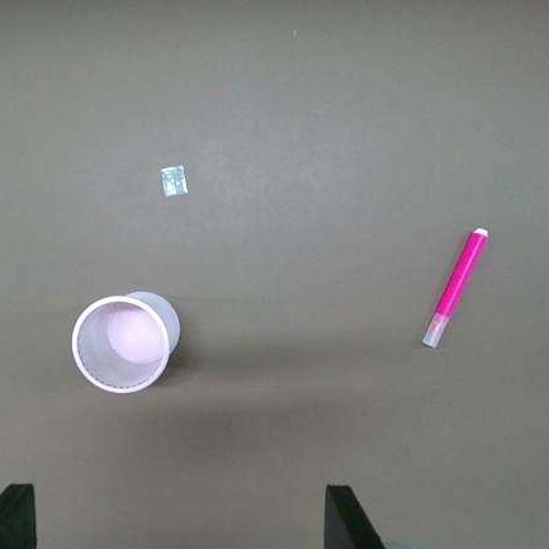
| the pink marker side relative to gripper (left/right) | right |
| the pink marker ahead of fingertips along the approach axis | 34 centimetres |
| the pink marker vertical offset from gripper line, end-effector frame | 9 centimetres up |
